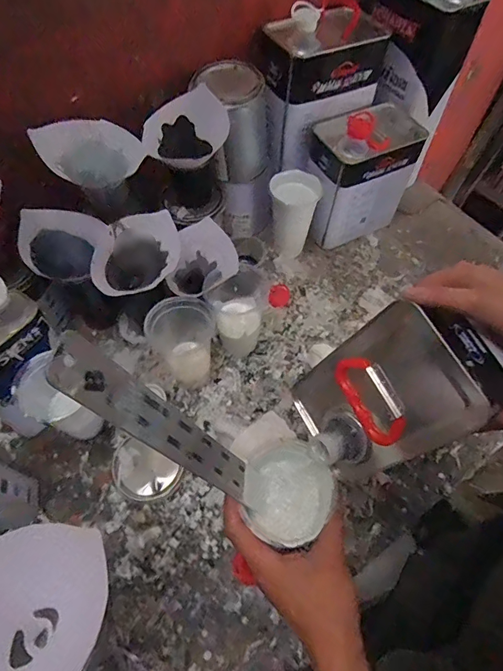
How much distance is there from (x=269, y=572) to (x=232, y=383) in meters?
0.324

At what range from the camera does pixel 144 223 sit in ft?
1.841

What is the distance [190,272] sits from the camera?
64.9 centimetres

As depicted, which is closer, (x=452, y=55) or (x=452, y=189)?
(x=452, y=55)

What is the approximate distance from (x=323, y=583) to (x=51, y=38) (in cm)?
63.2

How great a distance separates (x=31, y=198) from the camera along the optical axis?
559 millimetres

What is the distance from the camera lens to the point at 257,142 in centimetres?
63.5

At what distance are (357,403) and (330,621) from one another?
163mm

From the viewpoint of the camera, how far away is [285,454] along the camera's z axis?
40.3cm

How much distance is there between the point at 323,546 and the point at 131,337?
1.433ft

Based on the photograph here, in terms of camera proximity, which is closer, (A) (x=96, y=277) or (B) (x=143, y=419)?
(B) (x=143, y=419)

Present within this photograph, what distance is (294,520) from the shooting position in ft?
1.216

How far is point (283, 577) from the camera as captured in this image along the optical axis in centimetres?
32.1

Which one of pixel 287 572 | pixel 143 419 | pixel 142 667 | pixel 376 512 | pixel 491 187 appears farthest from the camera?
pixel 491 187

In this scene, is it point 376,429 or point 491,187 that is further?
point 491,187

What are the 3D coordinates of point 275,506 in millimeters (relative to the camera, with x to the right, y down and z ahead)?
(22, 156, 380)

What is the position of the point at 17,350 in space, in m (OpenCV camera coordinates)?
(-0.266, 0.018, 0.472)

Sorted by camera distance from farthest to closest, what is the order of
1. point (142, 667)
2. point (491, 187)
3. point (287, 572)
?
point (491, 187), point (142, 667), point (287, 572)

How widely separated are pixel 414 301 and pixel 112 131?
476mm

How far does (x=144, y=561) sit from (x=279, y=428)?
0.228 meters

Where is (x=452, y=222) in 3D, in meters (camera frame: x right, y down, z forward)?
(0.398, -0.225, 0.826)

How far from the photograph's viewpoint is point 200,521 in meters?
0.527

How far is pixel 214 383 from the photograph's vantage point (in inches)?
24.57
